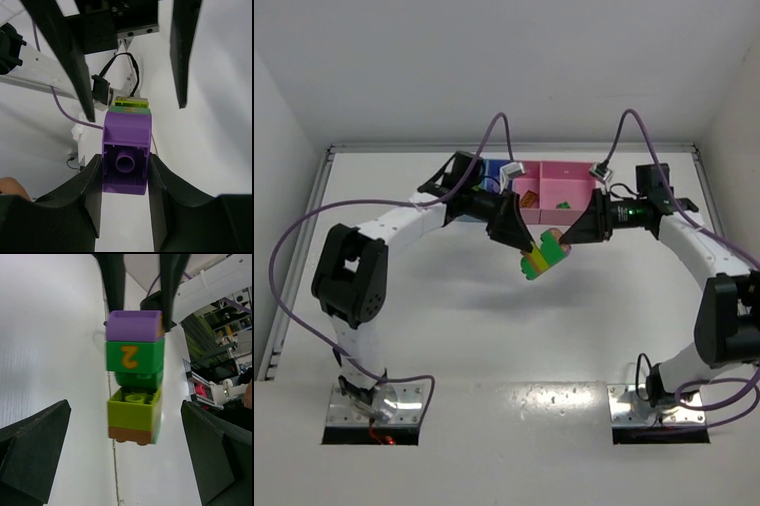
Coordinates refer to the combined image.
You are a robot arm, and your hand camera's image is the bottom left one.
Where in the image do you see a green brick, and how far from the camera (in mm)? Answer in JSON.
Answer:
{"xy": [135, 356], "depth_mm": 127}

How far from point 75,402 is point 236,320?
19.387ft

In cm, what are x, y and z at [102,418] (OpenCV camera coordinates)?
(-4.9, 7.9, 42.9)

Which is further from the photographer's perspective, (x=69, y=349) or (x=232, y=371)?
(x=232, y=371)

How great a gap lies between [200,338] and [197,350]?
0.71 meters

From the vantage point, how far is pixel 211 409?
3.541 ft

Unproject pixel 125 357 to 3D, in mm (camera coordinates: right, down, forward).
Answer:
(0, -14, 129)

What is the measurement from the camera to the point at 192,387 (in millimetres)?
928

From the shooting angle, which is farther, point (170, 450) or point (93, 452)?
point (170, 450)

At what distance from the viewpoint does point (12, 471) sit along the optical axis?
0.271 ft

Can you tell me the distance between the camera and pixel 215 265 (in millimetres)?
390

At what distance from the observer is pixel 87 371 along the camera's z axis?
0.44 m

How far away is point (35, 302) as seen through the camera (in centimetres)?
38.0

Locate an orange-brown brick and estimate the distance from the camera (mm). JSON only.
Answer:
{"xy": [130, 435], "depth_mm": 140}

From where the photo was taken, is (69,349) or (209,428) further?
(69,349)

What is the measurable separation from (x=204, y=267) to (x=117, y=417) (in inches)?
27.26

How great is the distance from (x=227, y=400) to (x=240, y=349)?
2.70 metres

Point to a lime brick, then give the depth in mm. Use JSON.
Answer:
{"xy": [135, 409], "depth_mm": 133}

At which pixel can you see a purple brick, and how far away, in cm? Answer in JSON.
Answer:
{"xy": [133, 326], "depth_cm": 12.4}

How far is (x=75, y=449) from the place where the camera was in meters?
0.36

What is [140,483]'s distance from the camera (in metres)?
0.46
